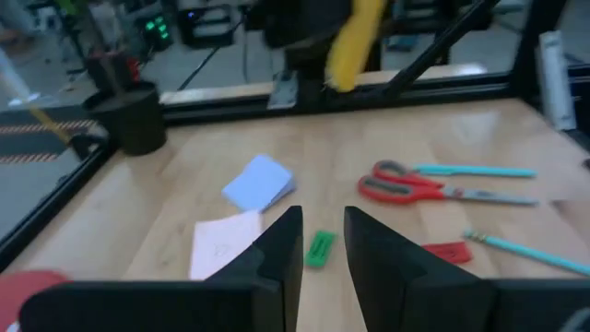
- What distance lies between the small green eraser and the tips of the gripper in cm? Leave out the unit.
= 21.1
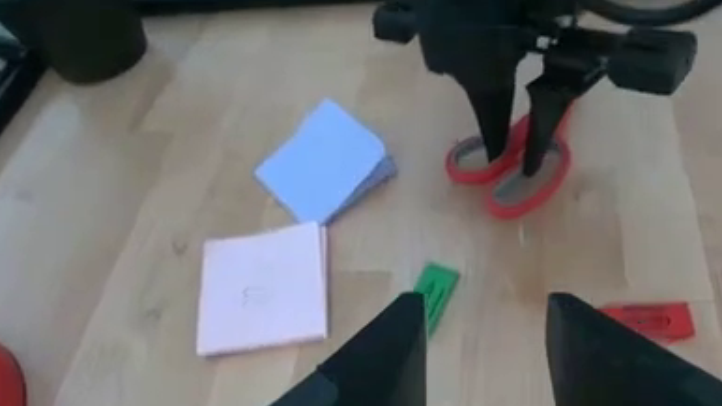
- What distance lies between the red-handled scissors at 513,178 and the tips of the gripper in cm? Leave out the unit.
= 29.6
